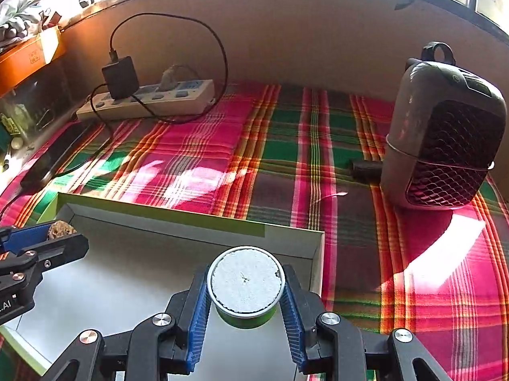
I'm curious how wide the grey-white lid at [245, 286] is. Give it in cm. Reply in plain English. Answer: The grey-white lid at [245, 286] is roughly 3.3 cm across.
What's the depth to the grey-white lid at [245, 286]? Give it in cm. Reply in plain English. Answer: From where the picture was taken, the grey-white lid at [245, 286] is about 10.2 cm away.
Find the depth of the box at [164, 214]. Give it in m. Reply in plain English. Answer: The z-distance from the camera to the box at [164, 214] is 0.173 m.
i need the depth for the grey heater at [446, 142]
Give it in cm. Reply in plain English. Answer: From where the picture was taken, the grey heater at [446, 142] is about 13.0 cm away.
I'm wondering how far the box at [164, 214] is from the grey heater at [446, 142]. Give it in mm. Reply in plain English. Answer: A straight line from the grey heater at [446, 142] to the box at [164, 214] would be 215 mm long.
